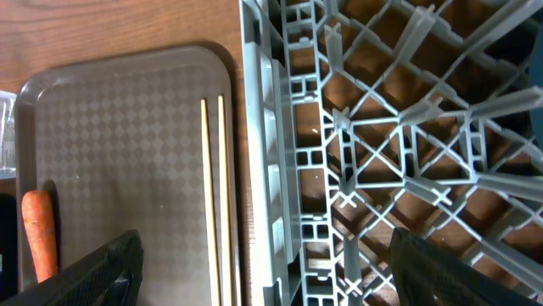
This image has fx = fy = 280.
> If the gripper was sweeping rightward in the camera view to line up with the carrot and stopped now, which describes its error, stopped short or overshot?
Overshot.
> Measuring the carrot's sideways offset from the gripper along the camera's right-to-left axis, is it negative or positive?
Positive.
